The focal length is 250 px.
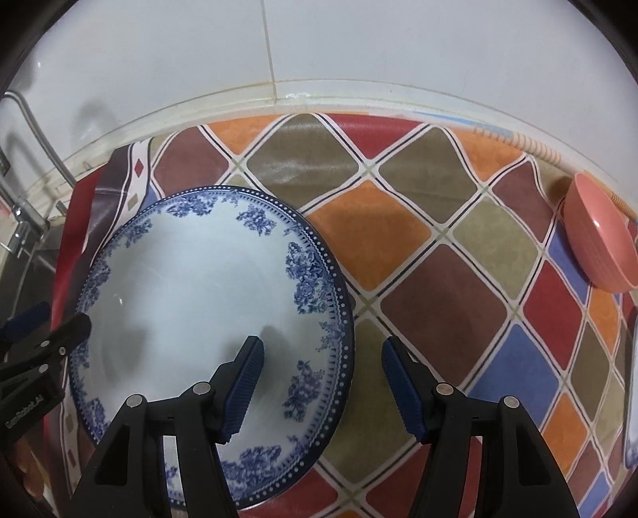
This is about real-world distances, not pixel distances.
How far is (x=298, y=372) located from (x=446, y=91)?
0.776ft

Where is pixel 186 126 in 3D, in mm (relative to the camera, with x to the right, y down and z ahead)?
(-122, -131, 165)

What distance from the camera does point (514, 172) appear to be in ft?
0.515

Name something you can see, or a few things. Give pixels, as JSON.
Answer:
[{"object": "white tiled wall", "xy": [319, 48]}, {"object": "pink bowl", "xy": [598, 235]}]

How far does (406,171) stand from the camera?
16.5cm

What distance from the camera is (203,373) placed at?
0.111 meters

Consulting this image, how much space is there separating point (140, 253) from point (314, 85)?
191 millimetres

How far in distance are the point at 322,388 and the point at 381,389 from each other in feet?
0.101

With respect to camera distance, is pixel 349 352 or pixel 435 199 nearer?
pixel 349 352

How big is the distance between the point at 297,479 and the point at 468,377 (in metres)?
0.100

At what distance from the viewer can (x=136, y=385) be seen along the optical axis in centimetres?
10.6

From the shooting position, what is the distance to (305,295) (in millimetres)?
122

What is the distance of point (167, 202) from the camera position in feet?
0.509

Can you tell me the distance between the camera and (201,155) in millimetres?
168

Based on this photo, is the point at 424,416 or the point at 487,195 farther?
the point at 487,195

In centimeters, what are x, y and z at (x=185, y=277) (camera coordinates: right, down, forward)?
(-8.6, 0.3, 13.7)

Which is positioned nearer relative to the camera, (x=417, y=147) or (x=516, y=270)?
(x=516, y=270)

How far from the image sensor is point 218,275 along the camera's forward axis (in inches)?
5.36
